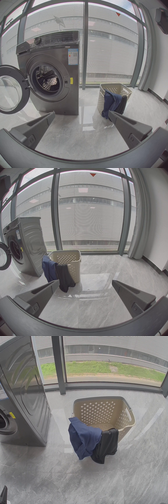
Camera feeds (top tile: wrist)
Operator: From the camera's point of view, how much farther is the beige laundry basket near (122, 87) than the spot at (57, 124)? Report lengths in cm.
Robot: ~20.9cm.
Operator: Along the viewing direction, how far away is the blue garment near (110, 101)? Report lengths in cm.
Robot: ~47.2cm.
Operator: depth from camera for the grey washing machine near (63, 66)
Report lengths in cm.
Robot: ~37.8cm.
Operator: Straight-line distance, the blue garment near (110, 101) to the black garment near (122, 104)? Report lengths in cm.
Robot: ~20.6cm.
Operator: the spot at (52, 61) further from lens than the spot at (92, 70)
Robot: No.
Operator: Along the viewing direction, how far away is the black garment near (122, 104)? Report lengths in cm.
Robot: ~53.0cm.
Operator: Which is closer: the spot at (107, 45), the spot at (59, 90)?
Robot: The spot at (59, 90).
